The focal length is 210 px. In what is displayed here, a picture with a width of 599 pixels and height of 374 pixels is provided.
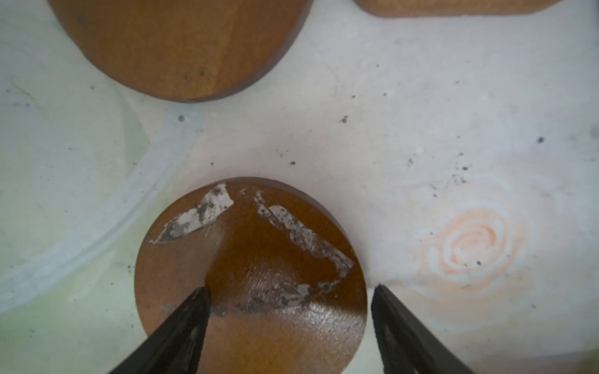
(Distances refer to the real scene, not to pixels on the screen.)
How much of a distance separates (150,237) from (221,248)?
0.03 metres

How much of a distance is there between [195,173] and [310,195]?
2.14 inches

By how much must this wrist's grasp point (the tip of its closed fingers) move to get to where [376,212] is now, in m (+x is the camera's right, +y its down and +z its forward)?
(0.039, -0.037, 0.001)

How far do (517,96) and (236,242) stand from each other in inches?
4.93

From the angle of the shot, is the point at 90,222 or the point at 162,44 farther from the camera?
the point at 90,222

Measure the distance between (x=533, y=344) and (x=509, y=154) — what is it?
89 millimetres

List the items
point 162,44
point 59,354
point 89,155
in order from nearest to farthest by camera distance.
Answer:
point 162,44, point 89,155, point 59,354

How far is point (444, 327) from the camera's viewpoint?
10.3cm

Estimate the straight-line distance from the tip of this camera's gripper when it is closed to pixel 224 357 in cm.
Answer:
4.0

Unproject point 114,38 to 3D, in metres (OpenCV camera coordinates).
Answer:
(-0.068, -0.051, 0.080)

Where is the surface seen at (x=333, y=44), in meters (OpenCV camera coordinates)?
(0.017, -0.051, 0.084)

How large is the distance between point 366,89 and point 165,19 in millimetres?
80

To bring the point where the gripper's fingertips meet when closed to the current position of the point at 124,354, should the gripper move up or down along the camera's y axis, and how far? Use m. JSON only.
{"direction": "down", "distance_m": 0.045}

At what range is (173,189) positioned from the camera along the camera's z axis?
10.1 centimetres

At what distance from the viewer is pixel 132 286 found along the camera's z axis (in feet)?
0.37

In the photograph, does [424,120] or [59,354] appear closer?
[424,120]

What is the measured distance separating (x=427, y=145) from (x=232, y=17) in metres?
0.09

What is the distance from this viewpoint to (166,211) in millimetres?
93

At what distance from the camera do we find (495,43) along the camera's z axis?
0.262 feet

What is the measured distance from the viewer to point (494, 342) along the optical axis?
103 mm

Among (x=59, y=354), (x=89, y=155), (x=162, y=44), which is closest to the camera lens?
(x=162, y=44)

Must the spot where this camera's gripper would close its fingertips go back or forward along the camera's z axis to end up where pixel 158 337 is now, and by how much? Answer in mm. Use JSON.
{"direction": "back", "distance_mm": 27}

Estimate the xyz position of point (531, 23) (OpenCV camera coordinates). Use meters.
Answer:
(0.088, -0.054, 0.077)

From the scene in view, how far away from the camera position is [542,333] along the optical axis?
10.0 centimetres

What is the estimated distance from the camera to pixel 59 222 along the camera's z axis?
0.11m

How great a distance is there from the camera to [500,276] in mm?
96

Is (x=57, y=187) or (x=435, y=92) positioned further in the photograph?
(x=57, y=187)
